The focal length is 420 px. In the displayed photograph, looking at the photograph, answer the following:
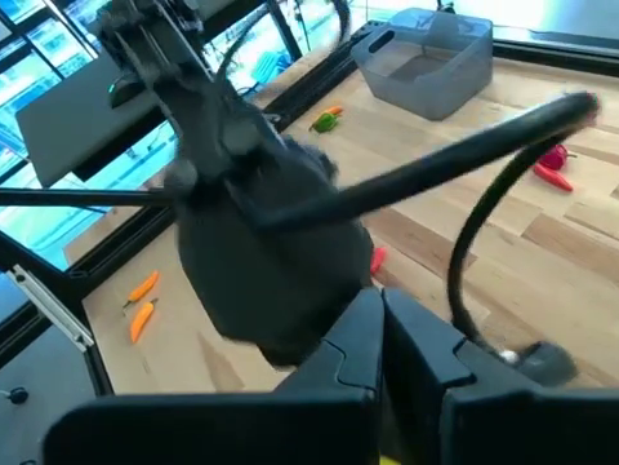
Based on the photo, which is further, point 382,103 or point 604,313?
point 382,103

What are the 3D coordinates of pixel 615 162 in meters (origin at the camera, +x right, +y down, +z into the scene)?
(0.337, -0.077, 0.430)

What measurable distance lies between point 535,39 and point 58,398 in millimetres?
2097

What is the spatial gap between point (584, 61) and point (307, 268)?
0.594 meters

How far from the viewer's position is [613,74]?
506 millimetres

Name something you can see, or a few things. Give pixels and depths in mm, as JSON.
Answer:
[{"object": "grey bin", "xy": [430, 53], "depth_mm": 711}]

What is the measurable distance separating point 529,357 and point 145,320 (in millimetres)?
520

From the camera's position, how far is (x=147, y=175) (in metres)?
0.909

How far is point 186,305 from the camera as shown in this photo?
0.582 metres

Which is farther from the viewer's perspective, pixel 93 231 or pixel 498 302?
pixel 93 231

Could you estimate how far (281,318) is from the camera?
5.39 inches

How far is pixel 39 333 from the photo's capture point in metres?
0.675

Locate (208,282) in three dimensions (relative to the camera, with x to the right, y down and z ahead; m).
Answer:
(-0.032, 0.016, 0.139)

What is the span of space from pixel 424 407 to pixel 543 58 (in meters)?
0.664

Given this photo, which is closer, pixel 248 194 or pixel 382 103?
pixel 248 194

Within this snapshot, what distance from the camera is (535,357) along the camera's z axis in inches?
7.69

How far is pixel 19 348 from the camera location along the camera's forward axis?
67.5 centimetres

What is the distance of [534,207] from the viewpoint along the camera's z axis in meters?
0.441
